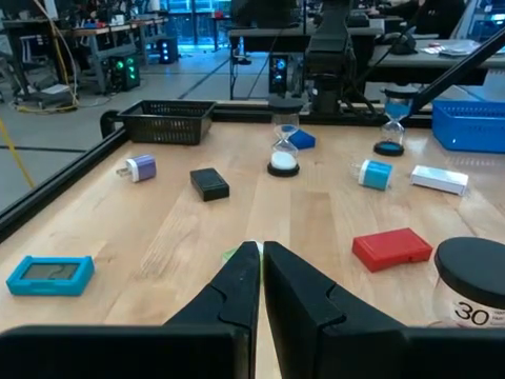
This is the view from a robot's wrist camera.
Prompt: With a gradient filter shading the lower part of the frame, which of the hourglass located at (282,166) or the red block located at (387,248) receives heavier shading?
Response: the red block

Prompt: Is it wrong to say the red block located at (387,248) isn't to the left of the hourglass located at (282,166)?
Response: no

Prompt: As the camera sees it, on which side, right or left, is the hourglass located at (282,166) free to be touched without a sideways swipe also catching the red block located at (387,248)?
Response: left

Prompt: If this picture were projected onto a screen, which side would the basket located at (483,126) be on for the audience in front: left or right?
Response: right

